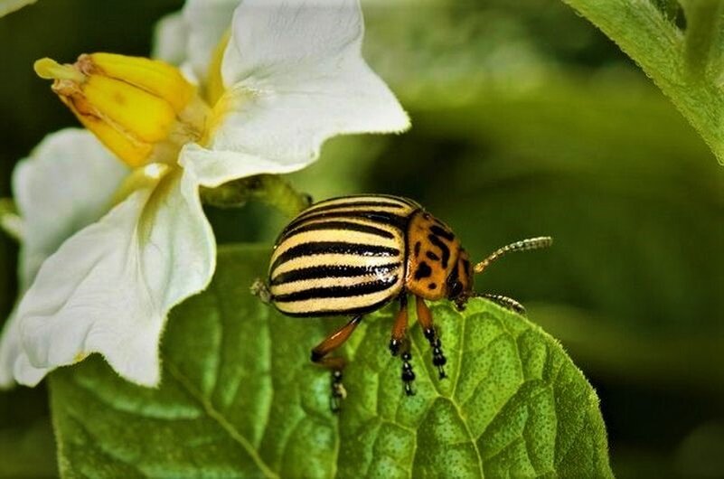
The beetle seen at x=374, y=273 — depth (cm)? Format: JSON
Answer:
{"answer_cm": 10.0}
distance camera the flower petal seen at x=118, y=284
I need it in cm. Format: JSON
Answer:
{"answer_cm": 10.3}
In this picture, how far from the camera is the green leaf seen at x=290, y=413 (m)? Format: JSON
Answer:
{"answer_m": 0.106}
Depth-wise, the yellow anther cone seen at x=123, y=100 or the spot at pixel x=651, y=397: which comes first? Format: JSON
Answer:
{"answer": "yellow anther cone seen at x=123, y=100"}
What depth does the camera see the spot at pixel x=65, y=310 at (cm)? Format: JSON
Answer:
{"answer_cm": 10.3}
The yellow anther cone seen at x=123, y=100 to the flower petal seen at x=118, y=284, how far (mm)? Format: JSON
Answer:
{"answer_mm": 10}
